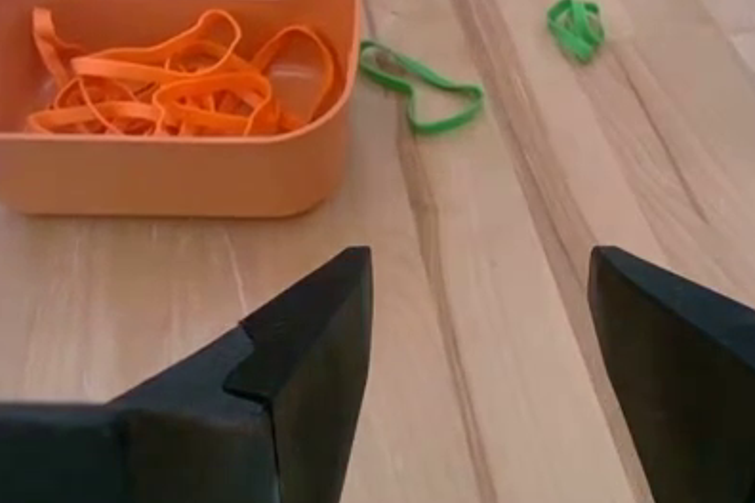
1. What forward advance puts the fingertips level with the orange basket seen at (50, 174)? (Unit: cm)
9.7 centimetres
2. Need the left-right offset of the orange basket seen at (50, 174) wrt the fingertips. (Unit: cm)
Left by 13.7 centimetres
